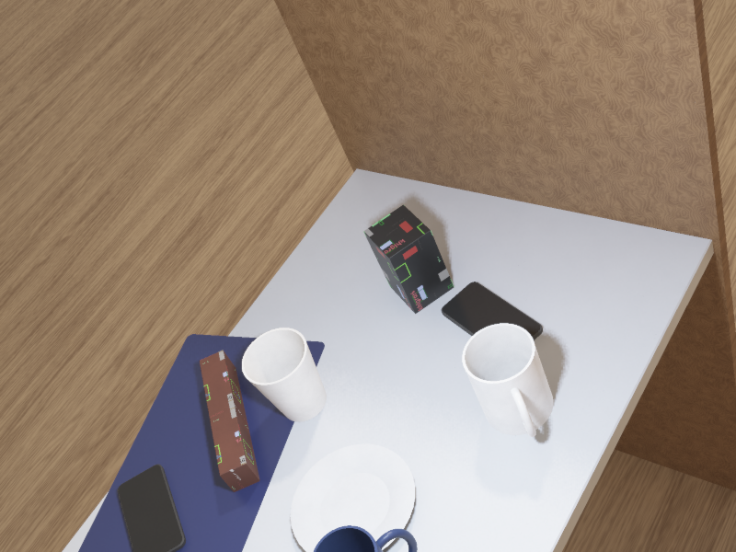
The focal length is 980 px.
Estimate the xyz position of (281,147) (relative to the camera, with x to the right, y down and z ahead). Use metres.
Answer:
(-0.259, -0.383, 2.915)

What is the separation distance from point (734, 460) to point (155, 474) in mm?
990

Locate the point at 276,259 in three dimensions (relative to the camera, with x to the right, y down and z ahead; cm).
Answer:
(-24.3, -4.3, 259.1)

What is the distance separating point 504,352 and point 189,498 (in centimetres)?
45.7

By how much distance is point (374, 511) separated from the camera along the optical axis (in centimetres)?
118.0

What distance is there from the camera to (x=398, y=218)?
1333 mm

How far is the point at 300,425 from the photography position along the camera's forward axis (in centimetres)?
130.9

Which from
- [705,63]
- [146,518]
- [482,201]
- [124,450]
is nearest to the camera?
[705,63]

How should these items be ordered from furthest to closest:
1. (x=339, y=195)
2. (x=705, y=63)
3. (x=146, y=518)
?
(x=339, y=195)
(x=146, y=518)
(x=705, y=63)

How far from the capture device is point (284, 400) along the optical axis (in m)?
1.262

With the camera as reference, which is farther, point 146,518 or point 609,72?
point 146,518

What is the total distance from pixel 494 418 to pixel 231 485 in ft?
1.157

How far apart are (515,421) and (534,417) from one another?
23mm

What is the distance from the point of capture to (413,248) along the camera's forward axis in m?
1.301

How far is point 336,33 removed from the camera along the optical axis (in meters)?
1.386

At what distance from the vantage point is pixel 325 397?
51.88 inches

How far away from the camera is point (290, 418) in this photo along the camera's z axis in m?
1.310

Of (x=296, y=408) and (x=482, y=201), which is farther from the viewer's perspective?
(x=482, y=201)

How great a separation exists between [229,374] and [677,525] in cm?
90.5

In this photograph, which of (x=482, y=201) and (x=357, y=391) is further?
(x=482, y=201)

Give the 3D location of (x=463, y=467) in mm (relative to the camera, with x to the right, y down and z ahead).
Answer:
(115, 232, 1183)

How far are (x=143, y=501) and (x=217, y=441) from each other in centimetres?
13.4

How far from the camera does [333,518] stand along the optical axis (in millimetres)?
1192
